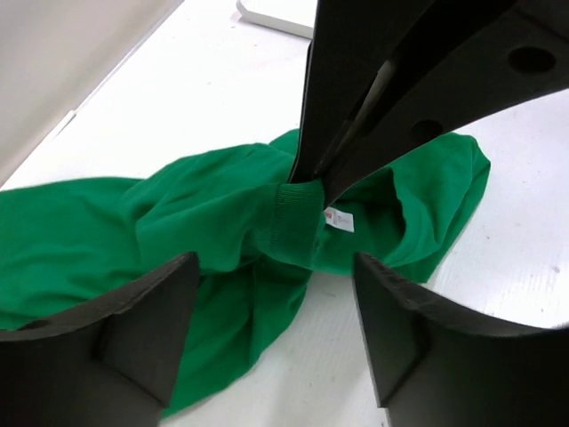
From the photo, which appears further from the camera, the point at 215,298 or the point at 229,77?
the point at 229,77

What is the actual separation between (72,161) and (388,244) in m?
0.391

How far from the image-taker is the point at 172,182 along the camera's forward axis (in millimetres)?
319

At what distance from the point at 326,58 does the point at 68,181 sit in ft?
1.366

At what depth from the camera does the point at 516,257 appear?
320mm

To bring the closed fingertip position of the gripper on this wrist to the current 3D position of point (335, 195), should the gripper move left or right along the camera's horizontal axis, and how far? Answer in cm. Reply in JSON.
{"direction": "right", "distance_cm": 2.4}

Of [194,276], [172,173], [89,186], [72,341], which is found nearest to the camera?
[72,341]

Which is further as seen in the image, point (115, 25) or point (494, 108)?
point (115, 25)

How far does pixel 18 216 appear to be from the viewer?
38.7 centimetres

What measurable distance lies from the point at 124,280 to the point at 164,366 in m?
0.242

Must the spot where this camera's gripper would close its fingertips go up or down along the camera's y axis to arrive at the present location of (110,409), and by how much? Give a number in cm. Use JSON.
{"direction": "down", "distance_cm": 2.6}

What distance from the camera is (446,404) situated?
0.065m

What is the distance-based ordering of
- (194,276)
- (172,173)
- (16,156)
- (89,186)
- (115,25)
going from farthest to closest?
1. (115,25)
2. (16,156)
3. (89,186)
4. (172,173)
5. (194,276)

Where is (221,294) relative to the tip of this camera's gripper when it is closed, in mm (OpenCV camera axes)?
(-52, 52, 162)

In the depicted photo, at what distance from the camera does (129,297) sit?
92 millimetres

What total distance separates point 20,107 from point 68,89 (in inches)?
2.73

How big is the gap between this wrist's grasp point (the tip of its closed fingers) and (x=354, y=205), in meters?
0.184

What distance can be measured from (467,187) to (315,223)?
0.251 metres

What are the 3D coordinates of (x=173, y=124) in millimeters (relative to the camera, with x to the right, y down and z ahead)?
(-144, -119, 440)

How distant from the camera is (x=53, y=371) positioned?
0.187ft

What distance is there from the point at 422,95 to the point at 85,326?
8.8cm

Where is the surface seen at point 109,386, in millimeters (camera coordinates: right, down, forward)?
(-38, 36, 74)

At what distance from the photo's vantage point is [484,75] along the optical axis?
67 mm

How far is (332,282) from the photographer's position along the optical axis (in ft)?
1.072

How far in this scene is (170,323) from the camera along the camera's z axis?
110 millimetres

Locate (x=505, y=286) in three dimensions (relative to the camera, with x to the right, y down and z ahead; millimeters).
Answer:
(196, 61, 310)

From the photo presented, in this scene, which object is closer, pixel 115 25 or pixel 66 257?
pixel 66 257
